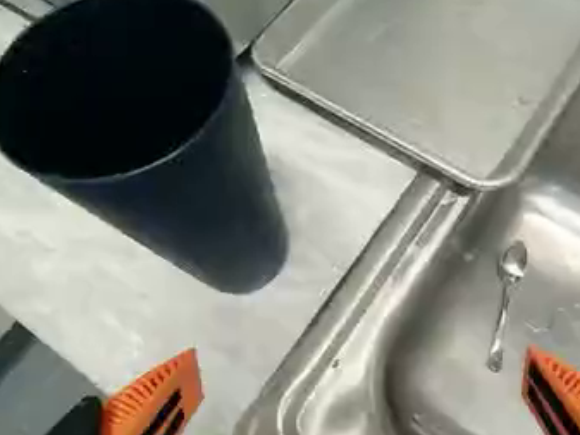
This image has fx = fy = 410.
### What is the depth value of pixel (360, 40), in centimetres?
Approximately 35.4 cm.

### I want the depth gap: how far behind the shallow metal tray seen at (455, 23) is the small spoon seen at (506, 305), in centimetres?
It's 8.3 cm deeper.

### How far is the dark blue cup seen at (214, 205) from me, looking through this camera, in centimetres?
I'd estimate 17.3 cm.

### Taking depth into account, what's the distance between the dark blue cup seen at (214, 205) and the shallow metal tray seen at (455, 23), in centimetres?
approx 29.2 cm

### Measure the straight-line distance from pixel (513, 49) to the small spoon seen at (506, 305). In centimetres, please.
Somewhere around 27.1 cm.

